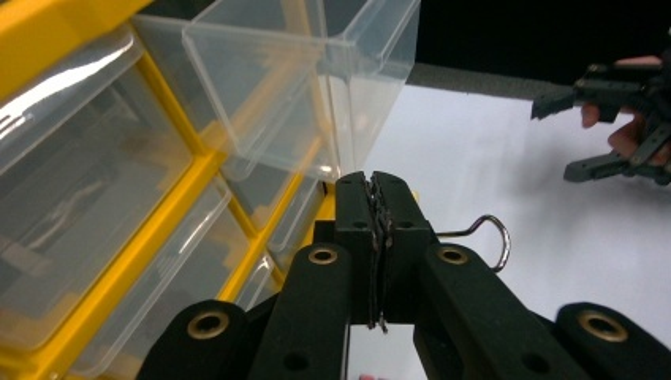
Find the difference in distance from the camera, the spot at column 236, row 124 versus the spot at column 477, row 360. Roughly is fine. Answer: From the viewpoint, the spot at column 236, row 124 is farther than the spot at column 477, row 360 by approximately 12 cm.
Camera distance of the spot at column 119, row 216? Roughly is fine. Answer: The z-distance from the camera to the spot at column 119, row 216 is 16 cm.
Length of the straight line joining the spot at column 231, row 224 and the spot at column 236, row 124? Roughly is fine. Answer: A string stretched from the spot at column 231, row 224 to the spot at column 236, row 124 would measure 9 cm.
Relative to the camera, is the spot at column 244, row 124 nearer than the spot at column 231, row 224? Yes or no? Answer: Yes.
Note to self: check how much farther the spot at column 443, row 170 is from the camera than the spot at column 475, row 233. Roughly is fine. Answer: Subtracting the depth of the spot at column 475, row 233 from that of the spot at column 443, row 170 gives 6 cm.
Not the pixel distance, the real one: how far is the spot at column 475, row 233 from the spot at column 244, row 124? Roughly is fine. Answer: Taking depth into account, the spot at column 475, row 233 and the spot at column 244, row 124 are 31 cm apart.
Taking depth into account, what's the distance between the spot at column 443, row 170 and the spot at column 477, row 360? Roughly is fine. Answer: distance from the spot at column 443, row 170 to the spot at column 477, row 360 is roughly 41 cm
